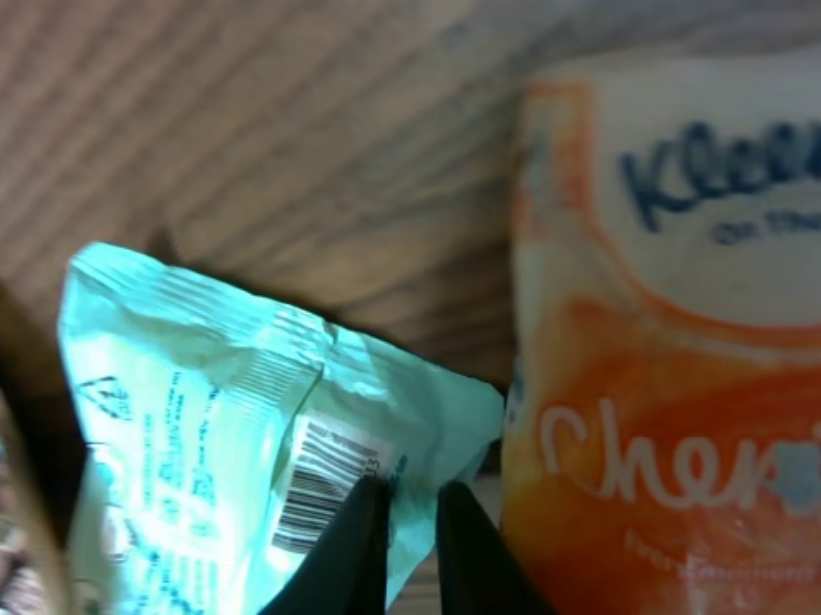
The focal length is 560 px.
Tell me whether the teal packet located at (247, 404) is left or right of the end effector. Use a full sentence.
Answer:
Horizontally, the teal packet located at (247, 404) is offset from the gripper to the left.
Need depth of the teal packet located at (247, 404) from the camera. Use a full sentence.
Answer:
From where the picture was taken, the teal packet located at (247, 404) is about 100 mm away.
The teal packet located at (247, 404): how far above or below the gripper axis, as the wrist camera sees it? Use a full sentence.
Answer:
Seen from the wrist camera, the teal packet located at (247, 404) sits off the gripper axis vertically, at 13 mm up.
